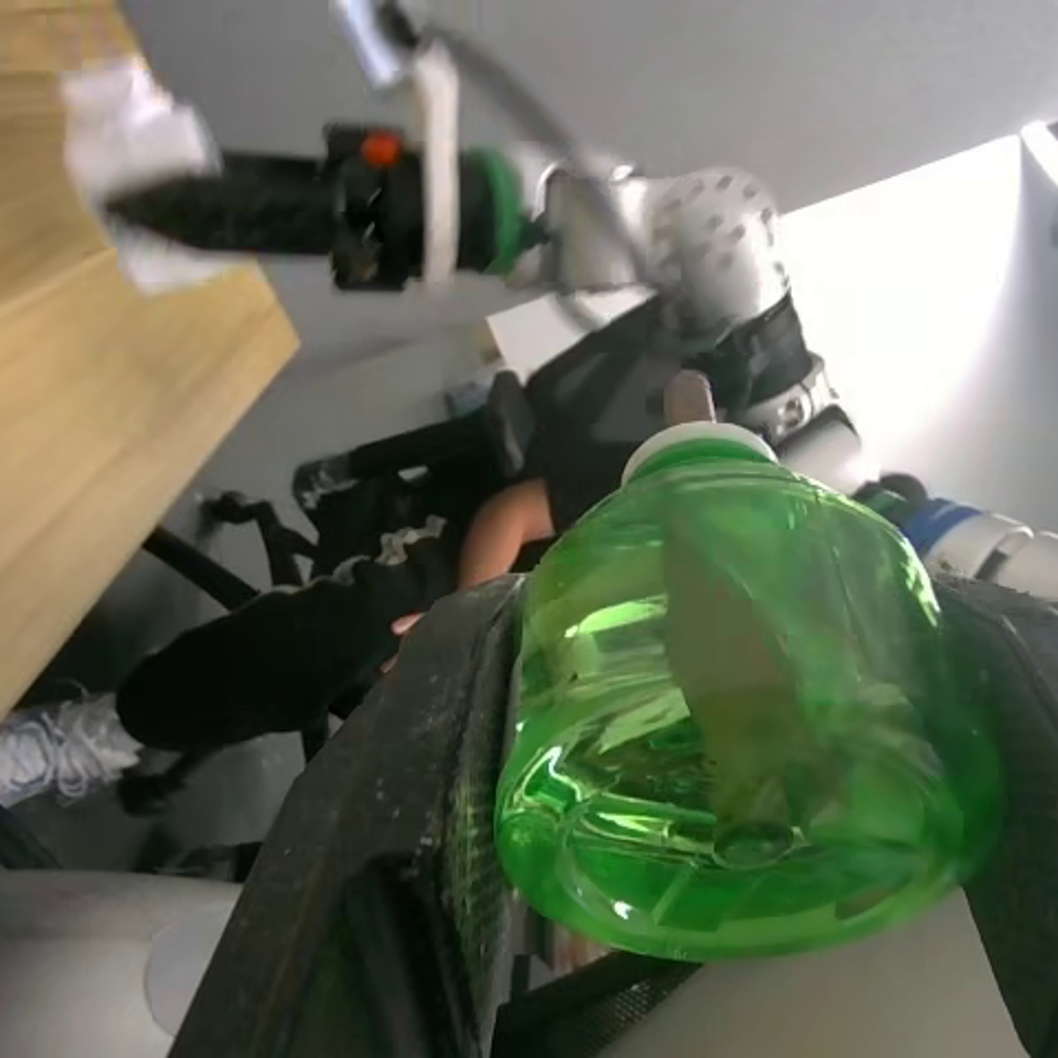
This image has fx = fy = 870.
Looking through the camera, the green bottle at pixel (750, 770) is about 7.2 cm away.
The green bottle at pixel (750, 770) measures 4.0 cm across.
